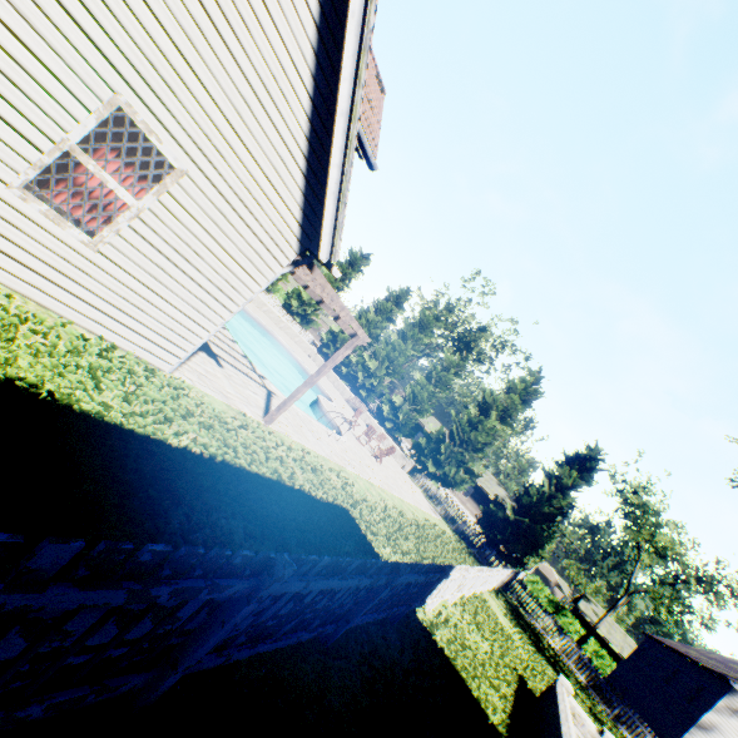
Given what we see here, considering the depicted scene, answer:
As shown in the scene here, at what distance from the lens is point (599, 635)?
45.7 meters

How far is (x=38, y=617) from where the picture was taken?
1567 millimetres

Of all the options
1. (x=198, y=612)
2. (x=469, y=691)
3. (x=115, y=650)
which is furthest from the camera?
(x=469, y=691)

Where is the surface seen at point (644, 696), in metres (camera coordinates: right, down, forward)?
(18.84, 22.35, 26.97)

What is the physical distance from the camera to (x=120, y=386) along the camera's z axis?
5187 millimetres

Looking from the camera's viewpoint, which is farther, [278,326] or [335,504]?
[278,326]

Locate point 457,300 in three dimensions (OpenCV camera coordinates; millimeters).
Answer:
(10424, -8006, 46708)

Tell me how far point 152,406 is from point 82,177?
9.70 feet

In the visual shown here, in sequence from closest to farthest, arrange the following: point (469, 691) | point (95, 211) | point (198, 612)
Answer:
1. point (198, 612)
2. point (95, 211)
3. point (469, 691)

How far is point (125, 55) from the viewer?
13.9ft

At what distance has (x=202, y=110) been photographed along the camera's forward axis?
491cm

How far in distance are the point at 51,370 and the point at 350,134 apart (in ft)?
15.4

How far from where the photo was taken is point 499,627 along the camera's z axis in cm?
1468

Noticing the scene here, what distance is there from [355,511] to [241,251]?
273 inches

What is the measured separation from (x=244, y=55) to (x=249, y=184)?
1471mm

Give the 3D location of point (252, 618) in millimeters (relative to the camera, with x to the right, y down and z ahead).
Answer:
(-854, 1835, 2950)

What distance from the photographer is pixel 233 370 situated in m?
10.8

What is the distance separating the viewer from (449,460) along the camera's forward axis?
32272 mm

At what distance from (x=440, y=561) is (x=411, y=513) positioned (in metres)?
3.50

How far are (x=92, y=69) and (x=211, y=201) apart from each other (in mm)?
1743

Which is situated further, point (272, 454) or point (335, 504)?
point (335, 504)

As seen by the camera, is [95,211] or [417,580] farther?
[417,580]

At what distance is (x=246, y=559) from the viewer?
2300 mm
